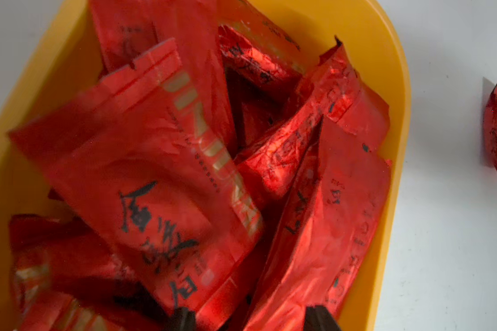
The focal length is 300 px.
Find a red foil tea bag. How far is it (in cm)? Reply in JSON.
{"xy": [127, 150], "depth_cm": 9.7}
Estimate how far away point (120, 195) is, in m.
0.10
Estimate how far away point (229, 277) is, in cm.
13.1
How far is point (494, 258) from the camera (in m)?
0.34
